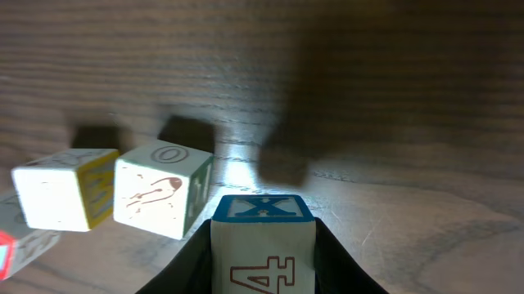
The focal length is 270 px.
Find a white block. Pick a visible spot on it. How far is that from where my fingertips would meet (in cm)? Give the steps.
Where the fingertips would meet: pixel (259, 243), depth ≈ 9.5 cm
White block: pixel (162, 176), depth ≈ 10.1 cm
Ahead = object depth - fingertip depth = 10.1 - 9.5 = 0.6 cm
Right of the fingertips ≈ -3.7 cm
Down from the fingertips ≈ -2.3 cm
Total distance = sqrt(ahead^2 + right^2 + down^2) = sqrt(0.6^2 + (-3.7)^2 + (-2.3)^2) = 4.4 cm
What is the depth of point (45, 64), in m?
0.129
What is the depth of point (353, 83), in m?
0.109
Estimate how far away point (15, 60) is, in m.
0.131
